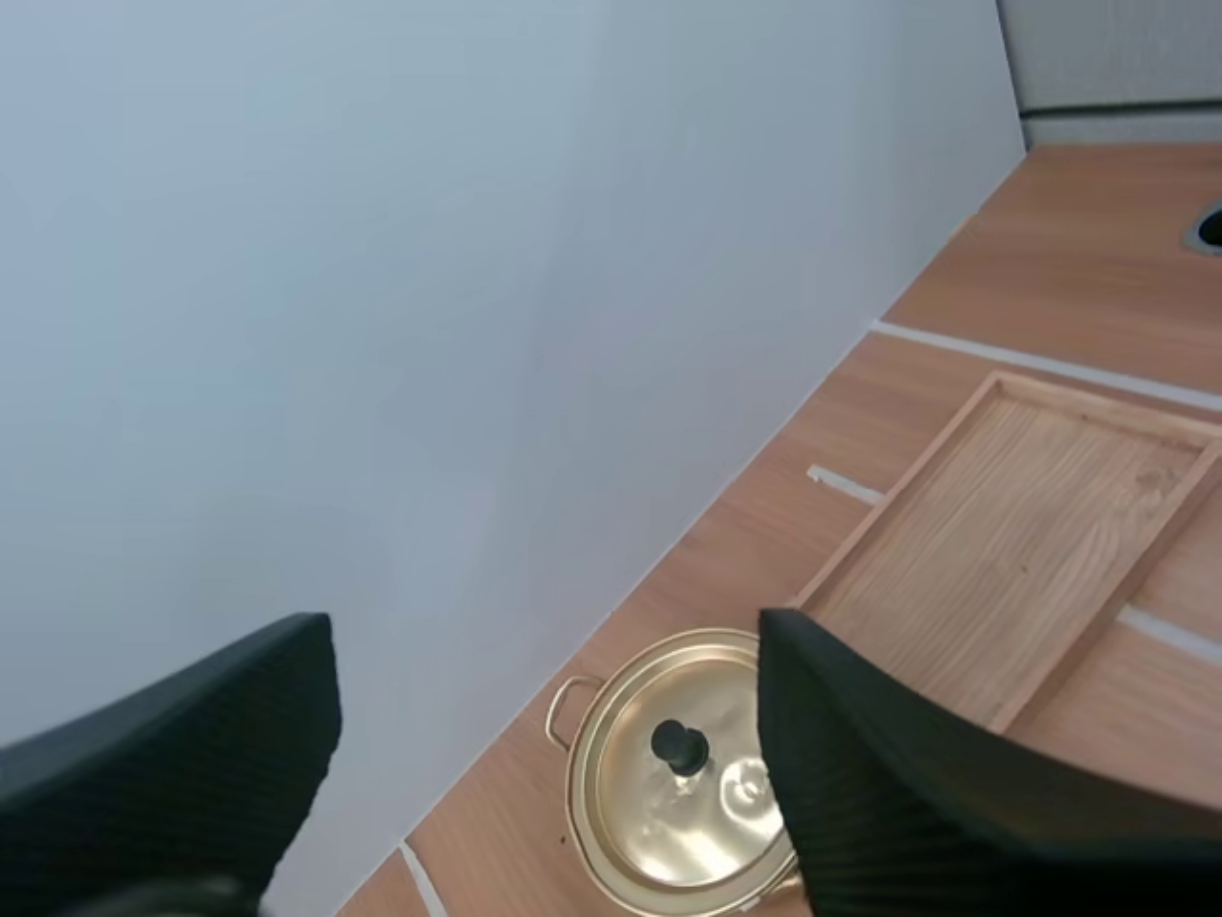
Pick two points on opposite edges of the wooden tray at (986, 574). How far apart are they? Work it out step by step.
Actual size ≈ 16.5 cm
Edge pixels: (926, 450), (1122, 606)
Apparent size = √((1122 - 926)² + (606 - 450)²) = 251 px
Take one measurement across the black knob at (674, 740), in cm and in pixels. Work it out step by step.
Actual size ≈ 3.3 cm
Edge pixels: (659, 726), (702, 765)
Apparent size = √((702 - 659)² + (765 - 726)²) = 58 px
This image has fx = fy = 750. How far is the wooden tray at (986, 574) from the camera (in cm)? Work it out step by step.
Depth = focal length × actual size / apparent size = 750 × 16.5 / 251 = 49.3 cm
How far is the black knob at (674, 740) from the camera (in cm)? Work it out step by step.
Depth = focal length × actual size / apparent size = 750 × 3.3 / 58 = 42.7 cm
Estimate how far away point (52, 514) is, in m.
0.385
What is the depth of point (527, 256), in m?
0.489
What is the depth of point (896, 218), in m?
0.675
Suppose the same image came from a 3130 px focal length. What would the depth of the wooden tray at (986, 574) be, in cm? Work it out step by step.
Depth = focal length × actual size / apparent size = 3130 × 16.5 / 251 = 205.8 cm
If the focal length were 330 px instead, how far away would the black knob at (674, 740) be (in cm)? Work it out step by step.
Depth = focal length × actual size / apparent size = 330 × 3.3 / 58 = 18.8 cm
